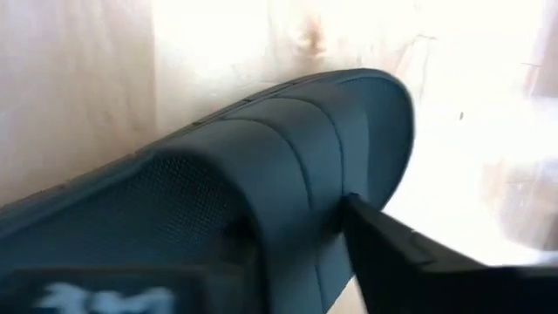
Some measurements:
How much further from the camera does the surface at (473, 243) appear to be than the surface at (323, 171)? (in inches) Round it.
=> 7
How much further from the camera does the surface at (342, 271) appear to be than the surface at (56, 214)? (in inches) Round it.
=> 1
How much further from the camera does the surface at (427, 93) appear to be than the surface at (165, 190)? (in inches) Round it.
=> 4
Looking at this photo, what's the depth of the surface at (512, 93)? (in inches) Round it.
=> 9
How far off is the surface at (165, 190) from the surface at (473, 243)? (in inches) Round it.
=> 12
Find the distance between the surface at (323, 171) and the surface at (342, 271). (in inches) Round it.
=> 2
